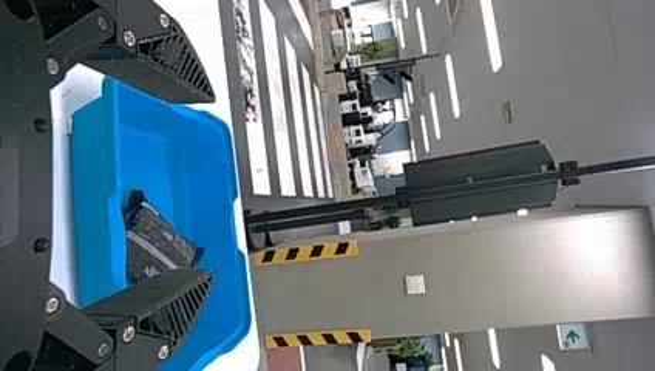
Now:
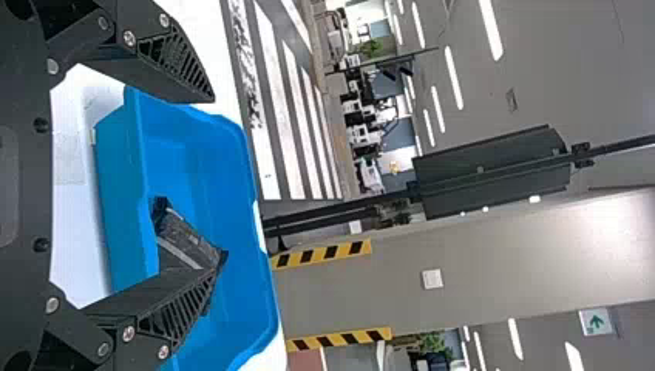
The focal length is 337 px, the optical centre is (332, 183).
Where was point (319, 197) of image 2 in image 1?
[309, 194]
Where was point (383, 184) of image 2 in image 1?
[375, 186]
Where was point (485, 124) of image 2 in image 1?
[480, 134]
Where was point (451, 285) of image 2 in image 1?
[434, 292]
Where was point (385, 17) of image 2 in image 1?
[389, 20]
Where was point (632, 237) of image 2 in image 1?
[613, 256]
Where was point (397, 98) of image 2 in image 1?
[396, 101]
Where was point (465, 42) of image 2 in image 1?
[466, 51]
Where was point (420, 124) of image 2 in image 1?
[417, 129]
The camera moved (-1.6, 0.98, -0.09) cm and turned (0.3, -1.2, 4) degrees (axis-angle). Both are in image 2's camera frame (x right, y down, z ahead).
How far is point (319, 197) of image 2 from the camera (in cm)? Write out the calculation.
In image 1: (309, 194)
Lens distortion: small
Without the rotation = (309, 194) rotated by (-0.3, 1.2, -4) degrees = (317, 197)
Parallax in x = 317 − 319 = -2 px, too small to triangulate
Estimated depth ≈ 467.2 cm
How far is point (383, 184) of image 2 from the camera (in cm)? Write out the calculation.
In image 1: (375, 186)
Lens distortion: small
Without the rotation = (375, 186) rotated by (-0.3, 1.2, -4) degrees = (382, 185)
Parallax in x = 382 − 383 = -1 px, too small to triangulate
Estimated depth ≈ 821.7 cm
